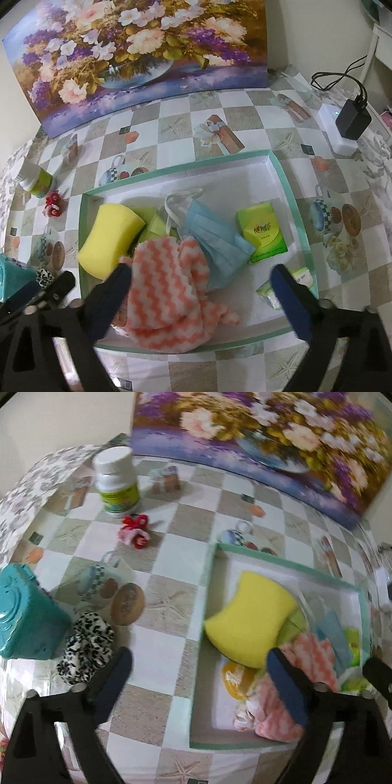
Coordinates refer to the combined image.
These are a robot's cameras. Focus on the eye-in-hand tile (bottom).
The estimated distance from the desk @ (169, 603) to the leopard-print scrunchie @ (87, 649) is 10.4 cm.
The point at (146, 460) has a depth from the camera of 32.3 cm.
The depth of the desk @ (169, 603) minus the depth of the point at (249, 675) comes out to 4.1 cm.
